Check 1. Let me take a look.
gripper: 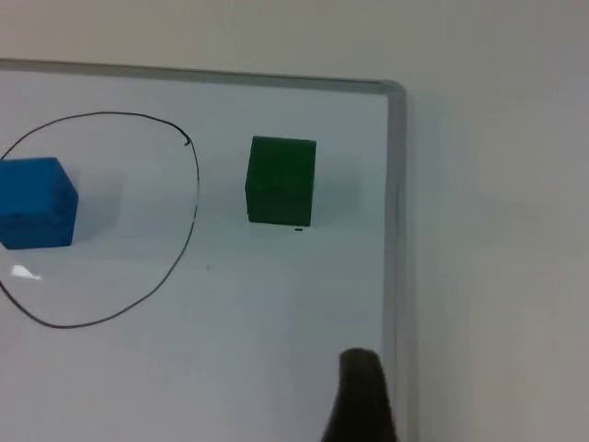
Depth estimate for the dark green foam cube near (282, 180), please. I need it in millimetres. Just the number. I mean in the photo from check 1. 414
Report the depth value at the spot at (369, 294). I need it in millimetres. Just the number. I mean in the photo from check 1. 421
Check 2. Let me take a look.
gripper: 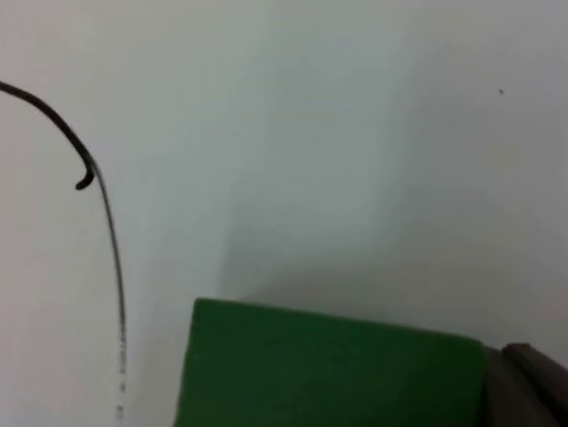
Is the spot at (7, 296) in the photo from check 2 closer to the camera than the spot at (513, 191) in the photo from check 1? Yep
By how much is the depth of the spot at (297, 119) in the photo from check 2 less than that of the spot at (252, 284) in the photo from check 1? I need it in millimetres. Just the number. 262
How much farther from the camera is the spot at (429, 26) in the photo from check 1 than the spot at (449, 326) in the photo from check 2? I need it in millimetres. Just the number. 431
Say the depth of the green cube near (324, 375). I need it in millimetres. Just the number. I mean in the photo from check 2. 97
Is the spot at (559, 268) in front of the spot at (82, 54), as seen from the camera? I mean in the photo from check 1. Yep
